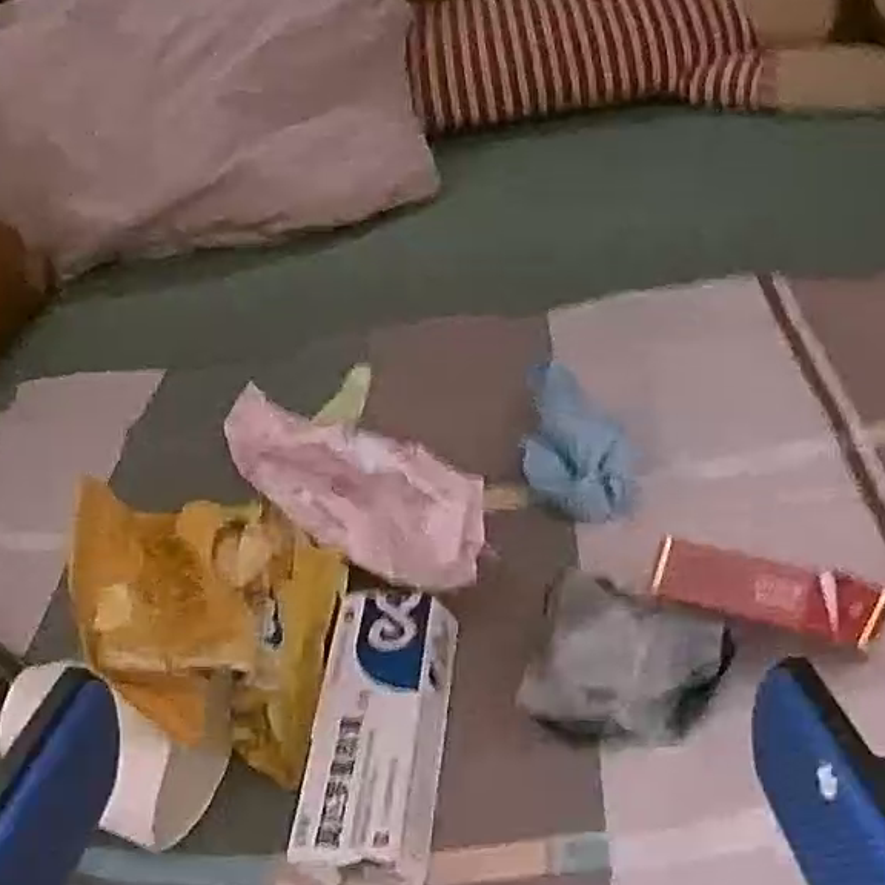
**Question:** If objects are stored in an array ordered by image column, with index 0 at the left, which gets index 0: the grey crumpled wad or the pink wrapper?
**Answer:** The pink wrapper

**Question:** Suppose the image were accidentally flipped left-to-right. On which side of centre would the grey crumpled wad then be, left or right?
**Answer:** Left

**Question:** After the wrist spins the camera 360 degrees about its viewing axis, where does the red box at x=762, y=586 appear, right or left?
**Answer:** Right

